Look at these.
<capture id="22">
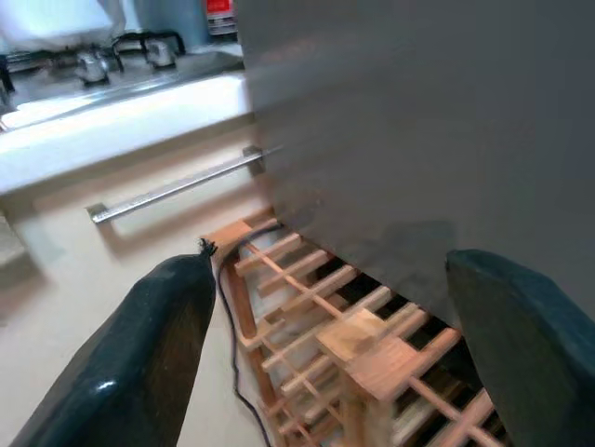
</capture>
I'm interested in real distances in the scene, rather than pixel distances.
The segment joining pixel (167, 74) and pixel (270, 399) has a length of 48 centimeters.
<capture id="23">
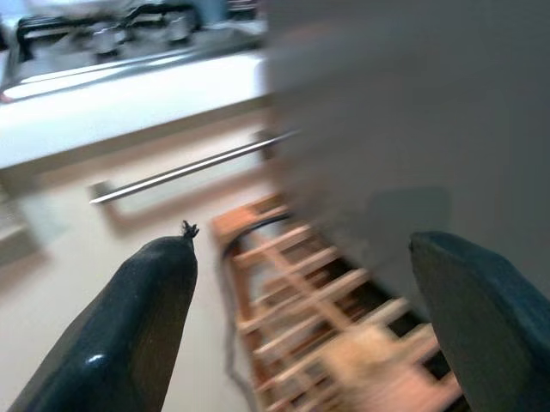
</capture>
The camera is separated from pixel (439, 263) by 9 centimeters.
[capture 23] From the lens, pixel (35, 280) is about 33 centimeters away.
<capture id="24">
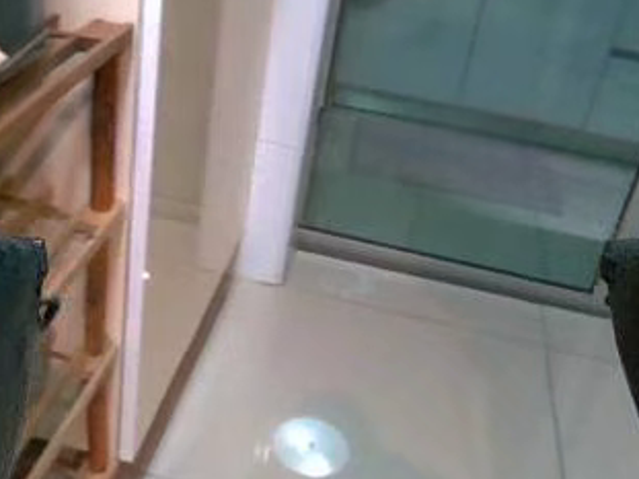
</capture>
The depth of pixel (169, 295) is 96 centimeters.
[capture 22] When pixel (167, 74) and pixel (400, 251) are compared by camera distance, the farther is pixel (167, 74).
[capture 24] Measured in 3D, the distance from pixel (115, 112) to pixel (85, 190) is 9 centimeters.
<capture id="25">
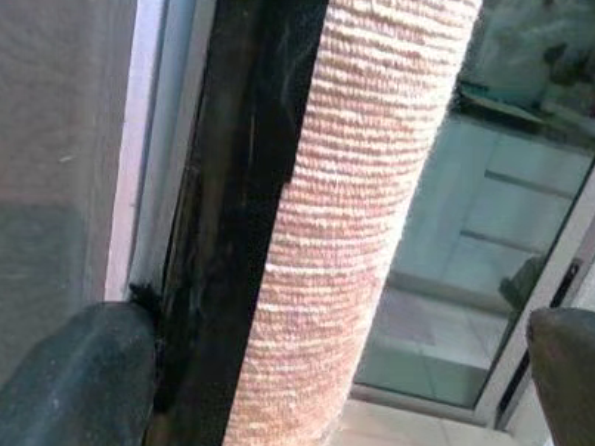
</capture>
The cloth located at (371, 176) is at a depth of 9 centimeters.
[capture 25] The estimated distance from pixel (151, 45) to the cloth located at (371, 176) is 4 centimeters.
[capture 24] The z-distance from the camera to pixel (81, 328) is 84 centimeters.
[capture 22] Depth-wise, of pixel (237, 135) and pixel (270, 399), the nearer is pixel (237, 135).
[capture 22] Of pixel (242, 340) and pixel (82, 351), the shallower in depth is pixel (82, 351).
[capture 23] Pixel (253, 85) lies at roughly 35 centimeters from the camera.
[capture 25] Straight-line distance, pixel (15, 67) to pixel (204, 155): 3 centimeters.
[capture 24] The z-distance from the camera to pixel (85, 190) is 77 centimeters.
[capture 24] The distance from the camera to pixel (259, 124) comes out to 123 centimeters.
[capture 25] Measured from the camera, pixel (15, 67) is 9 centimeters away.
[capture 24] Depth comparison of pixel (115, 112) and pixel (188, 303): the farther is pixel (188, 303).
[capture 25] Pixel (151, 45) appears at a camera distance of 9 centimeters.
